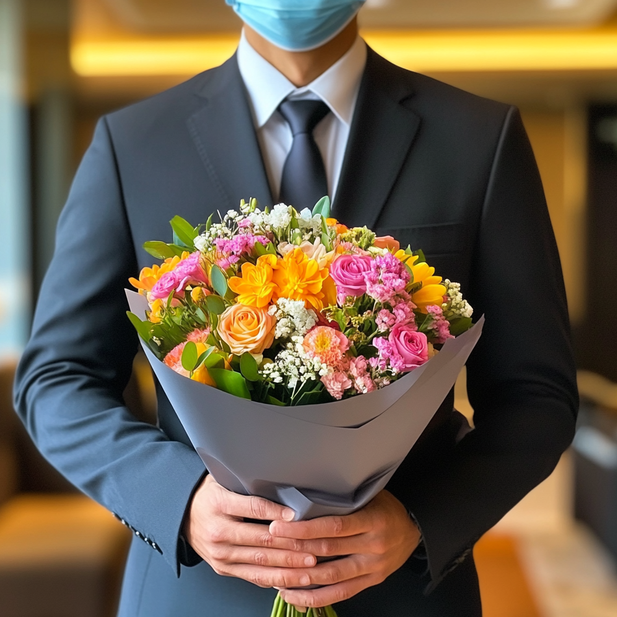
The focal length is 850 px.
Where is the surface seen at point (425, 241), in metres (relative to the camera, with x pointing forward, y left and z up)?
(1.14, -0.16, 0.09)

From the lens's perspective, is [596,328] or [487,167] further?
[596,328]

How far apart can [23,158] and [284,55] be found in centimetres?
397

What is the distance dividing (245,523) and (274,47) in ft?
2.22

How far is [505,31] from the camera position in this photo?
794 centimetres

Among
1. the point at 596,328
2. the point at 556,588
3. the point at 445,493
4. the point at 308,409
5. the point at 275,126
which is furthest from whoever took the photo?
the point at 596,328

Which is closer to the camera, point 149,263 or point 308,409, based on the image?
point 308,409

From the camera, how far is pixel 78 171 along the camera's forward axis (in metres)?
1.28

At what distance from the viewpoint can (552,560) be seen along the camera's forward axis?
17.1ft

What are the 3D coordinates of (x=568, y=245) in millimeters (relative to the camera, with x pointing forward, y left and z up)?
(10040, -3053, 736)

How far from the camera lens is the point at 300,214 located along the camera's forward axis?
916mm

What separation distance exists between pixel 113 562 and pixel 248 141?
118 inches

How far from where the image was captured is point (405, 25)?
7627 mm

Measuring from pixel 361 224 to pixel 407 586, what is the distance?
0.48m

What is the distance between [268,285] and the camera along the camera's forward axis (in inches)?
32.1

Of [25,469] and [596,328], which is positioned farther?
[596,328]

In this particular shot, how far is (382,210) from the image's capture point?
116 centimetres

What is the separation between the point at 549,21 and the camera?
7.75 metres

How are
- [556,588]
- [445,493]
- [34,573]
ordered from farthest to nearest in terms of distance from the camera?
[556,588]
[34,573]
[445,493]

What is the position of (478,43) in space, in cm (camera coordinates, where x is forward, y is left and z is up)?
(813, -161, 252)

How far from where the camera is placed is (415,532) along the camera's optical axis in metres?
1.00

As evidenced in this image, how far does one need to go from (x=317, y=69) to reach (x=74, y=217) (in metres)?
0.41

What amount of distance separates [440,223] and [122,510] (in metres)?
0.56
